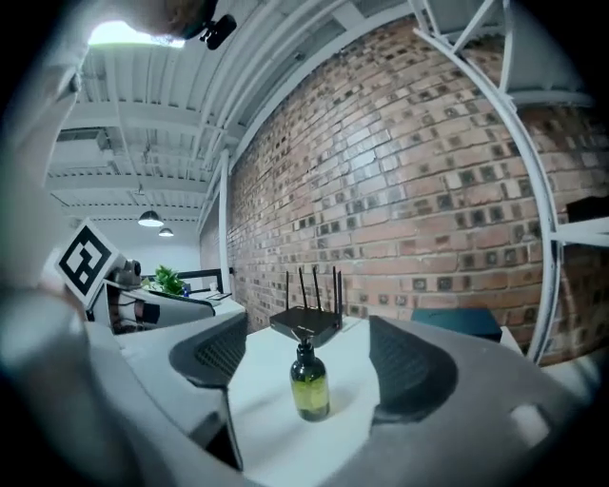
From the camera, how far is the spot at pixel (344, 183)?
0.58 m

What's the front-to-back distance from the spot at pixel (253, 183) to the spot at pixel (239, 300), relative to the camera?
0.35 m

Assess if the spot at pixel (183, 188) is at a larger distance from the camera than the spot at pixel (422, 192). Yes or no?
Yes

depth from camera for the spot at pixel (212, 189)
2.49 m

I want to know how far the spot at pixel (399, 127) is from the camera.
0.39 m

